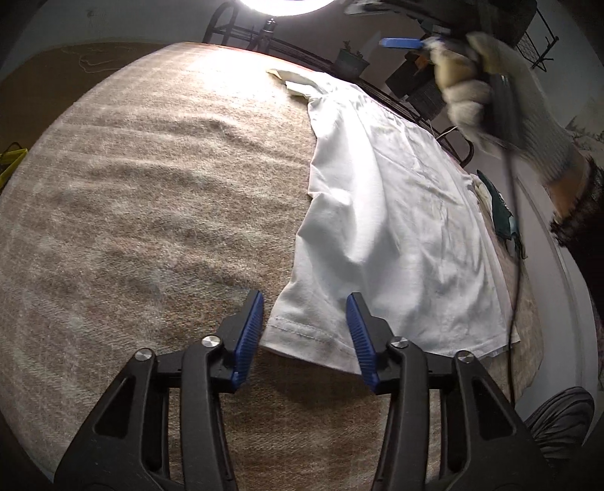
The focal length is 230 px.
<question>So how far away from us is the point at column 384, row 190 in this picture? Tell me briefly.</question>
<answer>Roughly 23 cm from the viewpoint.</answer>
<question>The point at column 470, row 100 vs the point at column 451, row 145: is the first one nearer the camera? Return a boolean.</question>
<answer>True</answer>
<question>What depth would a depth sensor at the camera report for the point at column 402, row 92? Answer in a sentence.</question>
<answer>The depth is 94 cm.</answer>
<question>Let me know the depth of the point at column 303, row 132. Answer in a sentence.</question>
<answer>I'd say 24 cm.</answer>
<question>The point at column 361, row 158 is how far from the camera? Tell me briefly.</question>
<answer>About 25 cm.</answer>
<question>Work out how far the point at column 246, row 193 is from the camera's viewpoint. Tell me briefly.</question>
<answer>Around 16 cm.</answer>
